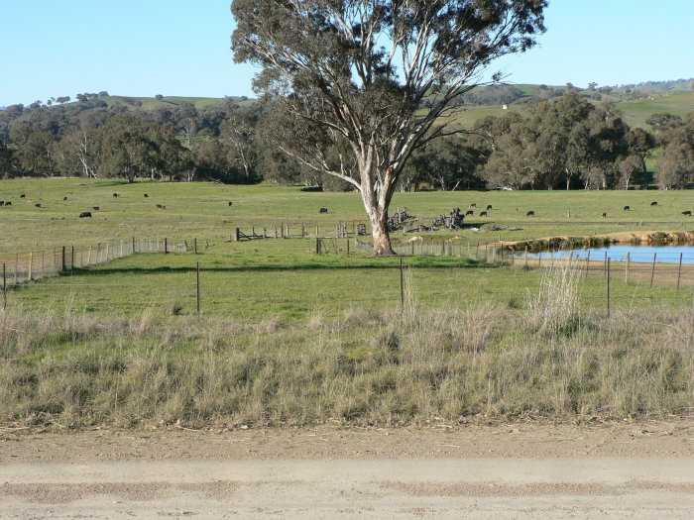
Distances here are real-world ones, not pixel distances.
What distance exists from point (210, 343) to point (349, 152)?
62160mm

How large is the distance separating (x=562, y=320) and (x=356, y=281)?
15.3 m

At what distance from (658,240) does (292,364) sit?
47.4m

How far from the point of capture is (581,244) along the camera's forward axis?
5075 centimetres

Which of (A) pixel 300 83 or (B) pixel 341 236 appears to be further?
(B) pixel 341 236

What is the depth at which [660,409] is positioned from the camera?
910 centimetres

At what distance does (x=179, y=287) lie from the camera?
84.7 feet

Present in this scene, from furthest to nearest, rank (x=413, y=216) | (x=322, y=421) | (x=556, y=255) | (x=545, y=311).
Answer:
(x=413, y=216) → (x=556, y=255) → (x=545, y=311) → (x=322, y=421)

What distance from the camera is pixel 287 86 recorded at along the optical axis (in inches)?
1578

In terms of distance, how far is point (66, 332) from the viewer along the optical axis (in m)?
13.4

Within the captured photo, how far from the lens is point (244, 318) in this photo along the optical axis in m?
17.4

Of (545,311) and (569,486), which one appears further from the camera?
(545,311)

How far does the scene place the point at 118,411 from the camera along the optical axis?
29.6 feet

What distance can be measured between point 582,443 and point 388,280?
20276mm

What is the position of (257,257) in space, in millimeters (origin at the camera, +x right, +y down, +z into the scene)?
(-4842, -160, 41125)

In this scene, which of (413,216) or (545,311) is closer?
(545,311)

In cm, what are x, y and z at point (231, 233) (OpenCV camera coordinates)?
(-941, -218, 6209)

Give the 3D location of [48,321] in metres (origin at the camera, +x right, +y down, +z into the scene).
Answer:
(-5.35, 1.10, 13.65)

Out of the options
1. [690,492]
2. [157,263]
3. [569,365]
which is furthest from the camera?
[157,263]

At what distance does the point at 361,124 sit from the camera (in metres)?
39.3

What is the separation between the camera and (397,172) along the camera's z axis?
4094 cm

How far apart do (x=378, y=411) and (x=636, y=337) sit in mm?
5468

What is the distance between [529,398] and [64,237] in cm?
5491
